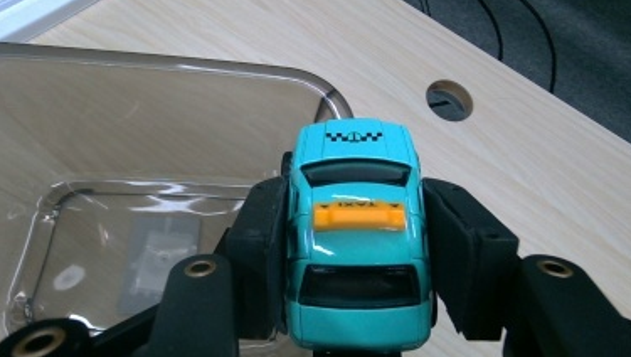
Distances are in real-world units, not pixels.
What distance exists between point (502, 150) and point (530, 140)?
3.7cm

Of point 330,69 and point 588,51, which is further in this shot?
point 588,51

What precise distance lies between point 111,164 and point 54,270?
85 mm

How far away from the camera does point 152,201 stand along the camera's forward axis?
0.291m

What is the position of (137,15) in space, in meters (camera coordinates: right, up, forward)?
(-0.172, 0.157, 0.356)

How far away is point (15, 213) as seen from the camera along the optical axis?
276 mm

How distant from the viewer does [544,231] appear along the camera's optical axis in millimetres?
324

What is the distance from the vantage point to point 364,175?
0.084 metres

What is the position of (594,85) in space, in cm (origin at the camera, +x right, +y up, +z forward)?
(101.2, 33.8, 129.7)

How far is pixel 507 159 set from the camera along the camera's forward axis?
1.141 ft

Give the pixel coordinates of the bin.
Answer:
[93, 149]

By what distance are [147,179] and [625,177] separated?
45.1cm

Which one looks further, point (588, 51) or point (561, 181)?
point (588, 51)

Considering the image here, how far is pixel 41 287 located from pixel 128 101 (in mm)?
153

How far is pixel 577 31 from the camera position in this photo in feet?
4.570

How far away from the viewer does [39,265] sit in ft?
0.868

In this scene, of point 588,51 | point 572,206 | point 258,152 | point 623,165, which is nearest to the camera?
point 258,152

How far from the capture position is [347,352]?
75mm

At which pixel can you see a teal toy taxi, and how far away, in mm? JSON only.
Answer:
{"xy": [357, 233], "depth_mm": 76}
